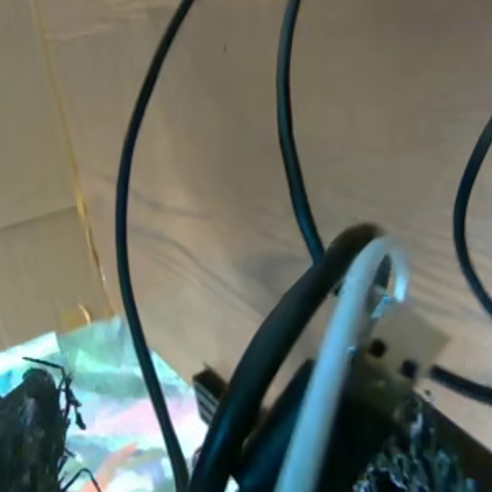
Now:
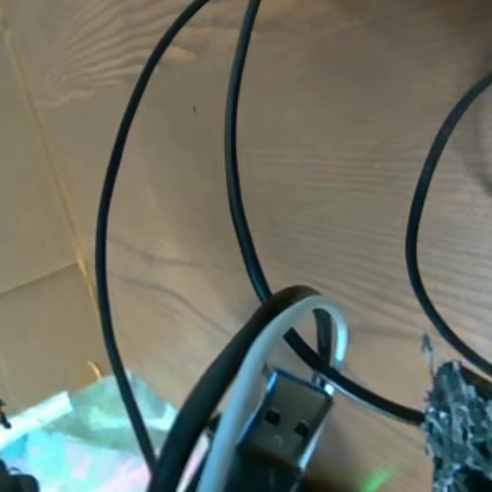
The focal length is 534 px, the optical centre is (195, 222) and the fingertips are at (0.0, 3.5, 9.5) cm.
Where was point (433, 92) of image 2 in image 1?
out of view
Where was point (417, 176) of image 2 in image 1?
[474, 139]
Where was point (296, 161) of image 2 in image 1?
[334, 114]
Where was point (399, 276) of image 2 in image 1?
[429, 244]
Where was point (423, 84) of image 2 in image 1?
out of view
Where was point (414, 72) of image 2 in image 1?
[487, 22]
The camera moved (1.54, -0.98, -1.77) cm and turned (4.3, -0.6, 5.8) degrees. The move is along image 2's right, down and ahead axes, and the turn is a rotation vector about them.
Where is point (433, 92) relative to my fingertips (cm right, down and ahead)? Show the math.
In image 1: out of view, so can't triangulate
Depth ≈ 23.4 cm
Right of the camera = (x − centre x) × depth / focal length = (433 − 195) × 23.4 / 534 = 10.4 cm
Down from the camera = (y − centre y) × depth / focal length = (92 − 222) × 23.4 / 534 = -5.7 cm
From the fingertips = (right, down, depth) − fingertips = (10.4, -5.7, 23.4) − (0.0, 3.5, 9.5) = (10.4, -9.2, 13.9) cm
Is that point where the fingertips would close? no
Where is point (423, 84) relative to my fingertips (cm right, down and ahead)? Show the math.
In image 1: out of view, so can't triangulate
Depth ≈ 23.6 cm
Right of the camera = (x − centre x) × depth / focal length = (423 − 195) × 23.6 / 534 = 10.1 cm
Down from the camera = (y − centre y) × depth / focal length = (84 − 222) × 23.6 / 534 = -6.1 cm
From the fingertips = (right, down, depth) − fingertips = (10.1, -6.1, 23.6) − (0.0, 3.5, 9.5) = (10.1, -9.6, 14.1) cm
Is that point where the fingertips would close? no
